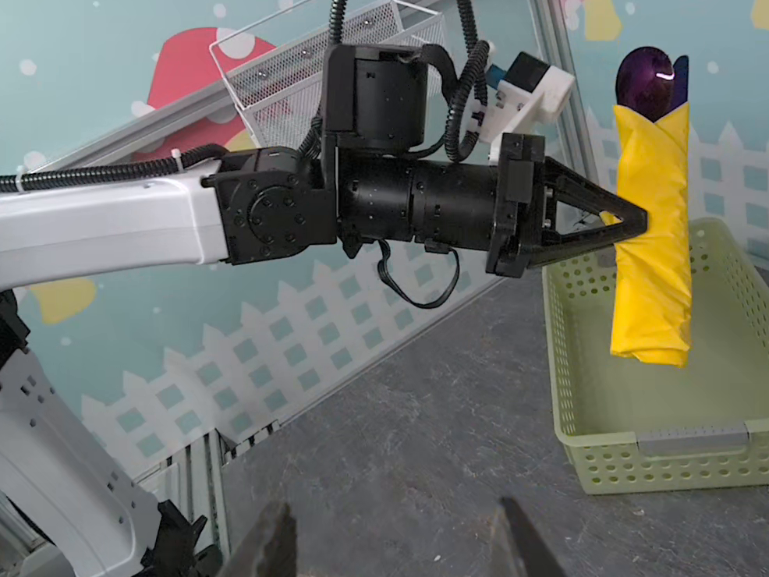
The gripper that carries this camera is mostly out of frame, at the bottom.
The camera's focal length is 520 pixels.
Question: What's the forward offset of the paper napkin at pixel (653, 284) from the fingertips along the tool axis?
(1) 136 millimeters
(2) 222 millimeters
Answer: 2

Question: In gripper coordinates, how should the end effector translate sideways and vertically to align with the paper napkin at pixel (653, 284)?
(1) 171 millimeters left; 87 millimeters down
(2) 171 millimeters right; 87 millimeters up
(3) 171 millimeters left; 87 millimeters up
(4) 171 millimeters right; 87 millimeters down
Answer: 4

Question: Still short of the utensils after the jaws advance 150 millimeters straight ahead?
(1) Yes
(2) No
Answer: 1

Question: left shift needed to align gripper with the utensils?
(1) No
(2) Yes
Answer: 1

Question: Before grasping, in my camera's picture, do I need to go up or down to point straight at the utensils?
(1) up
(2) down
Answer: 1

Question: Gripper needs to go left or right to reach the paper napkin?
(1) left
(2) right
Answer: 2

